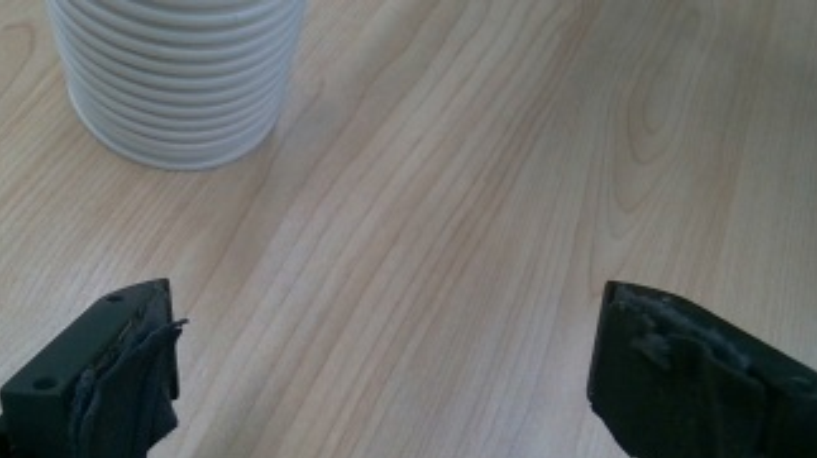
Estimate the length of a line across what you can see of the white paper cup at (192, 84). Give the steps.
True size: about 6.6 cm
Endpoints: (69, 84), (287, 84)
Size in the image = 287 - 69 = 218 px
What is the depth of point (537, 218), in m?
0.210
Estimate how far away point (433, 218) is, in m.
0.199
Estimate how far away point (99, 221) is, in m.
0.169
